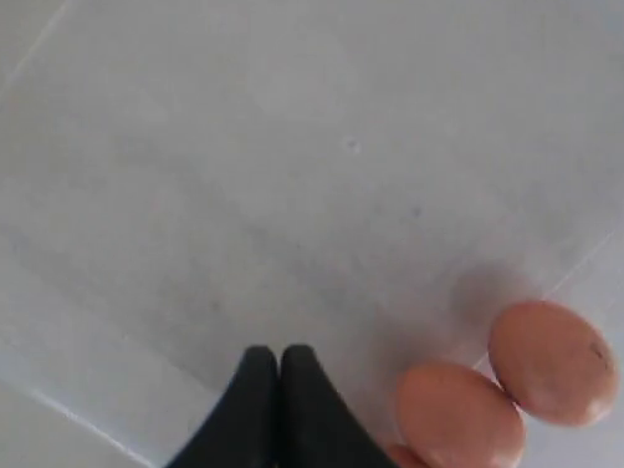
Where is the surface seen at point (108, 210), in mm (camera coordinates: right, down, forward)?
(-80, -9, 238)

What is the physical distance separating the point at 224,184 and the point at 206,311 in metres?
0.055

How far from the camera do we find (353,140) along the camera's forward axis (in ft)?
0.809

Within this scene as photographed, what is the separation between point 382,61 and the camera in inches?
9.47

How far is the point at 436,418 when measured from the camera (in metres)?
0.240

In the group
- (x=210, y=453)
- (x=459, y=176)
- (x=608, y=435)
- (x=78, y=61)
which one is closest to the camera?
(x=210, y=453)

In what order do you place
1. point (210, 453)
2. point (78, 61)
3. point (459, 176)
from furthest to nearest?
1. point (459, 176)
2. point (78, 61)
3. point (210, 453)

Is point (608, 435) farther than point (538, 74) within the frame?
Yes

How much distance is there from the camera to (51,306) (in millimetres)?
245

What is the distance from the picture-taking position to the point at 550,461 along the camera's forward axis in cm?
30.5

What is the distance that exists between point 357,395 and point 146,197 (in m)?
0.128

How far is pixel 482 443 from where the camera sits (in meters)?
0.235

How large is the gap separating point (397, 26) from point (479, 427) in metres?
0.155

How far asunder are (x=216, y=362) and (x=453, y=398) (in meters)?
0.098

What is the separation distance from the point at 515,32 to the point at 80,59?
168mm

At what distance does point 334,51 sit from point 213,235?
8.7 cm

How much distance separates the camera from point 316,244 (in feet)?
0.839

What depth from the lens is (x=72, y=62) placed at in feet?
0.728

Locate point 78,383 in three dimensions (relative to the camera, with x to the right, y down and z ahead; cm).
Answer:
(-9.8, 6.3, 25.6)

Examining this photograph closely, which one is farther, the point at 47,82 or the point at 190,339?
the point at 190,339

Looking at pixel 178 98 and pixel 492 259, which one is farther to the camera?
pixel 492 259

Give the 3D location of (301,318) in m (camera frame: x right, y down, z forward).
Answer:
(-0.005, 0.036, 0.264)

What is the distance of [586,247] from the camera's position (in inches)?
10.87
